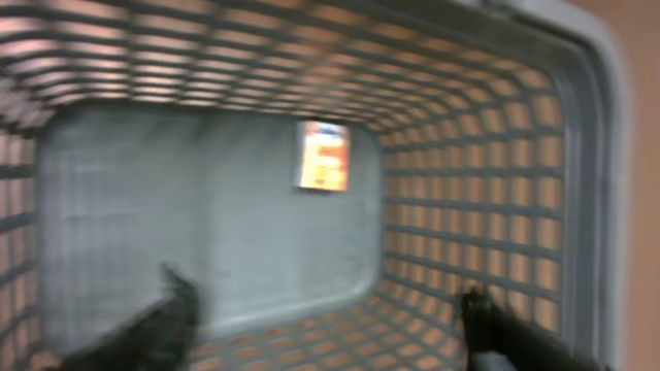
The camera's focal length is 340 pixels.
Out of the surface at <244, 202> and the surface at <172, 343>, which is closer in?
the surface at <172, 343>

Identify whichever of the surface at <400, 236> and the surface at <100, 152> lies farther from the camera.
the surface at <400, 236>

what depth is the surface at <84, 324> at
0.287 m

